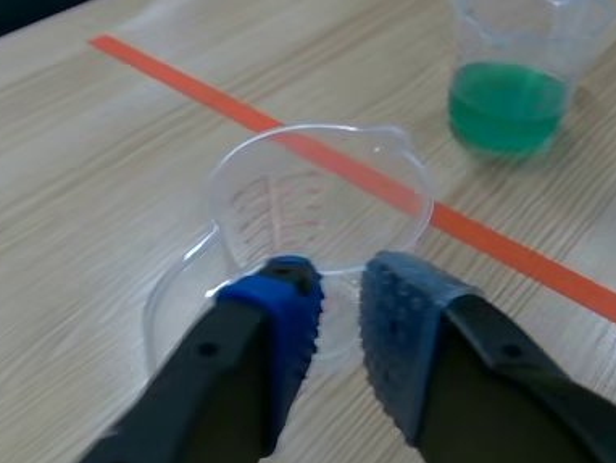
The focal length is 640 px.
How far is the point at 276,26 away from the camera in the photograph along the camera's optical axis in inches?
21.85

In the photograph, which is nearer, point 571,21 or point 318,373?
point 318,373

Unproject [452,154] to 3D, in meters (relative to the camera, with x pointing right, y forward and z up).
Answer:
(0.095, 0.426, 0.051)

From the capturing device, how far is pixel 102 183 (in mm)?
400

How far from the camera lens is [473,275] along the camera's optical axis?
34.8 centimetres

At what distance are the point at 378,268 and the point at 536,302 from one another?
24.7 centimetres

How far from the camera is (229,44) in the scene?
0.530 meters

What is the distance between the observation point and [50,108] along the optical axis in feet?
1.507

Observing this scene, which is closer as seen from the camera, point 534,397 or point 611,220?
point 534,397

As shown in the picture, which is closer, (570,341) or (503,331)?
(503,331)

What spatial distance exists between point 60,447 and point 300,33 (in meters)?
0.397

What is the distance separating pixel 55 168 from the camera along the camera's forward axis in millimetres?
409

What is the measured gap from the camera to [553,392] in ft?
0.235

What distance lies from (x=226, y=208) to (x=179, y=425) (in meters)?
0.223

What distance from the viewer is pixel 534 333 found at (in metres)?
0.320

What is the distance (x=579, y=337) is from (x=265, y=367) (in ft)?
0.878

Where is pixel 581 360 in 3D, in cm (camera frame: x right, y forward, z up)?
(13.3, 30.8, -6.3)
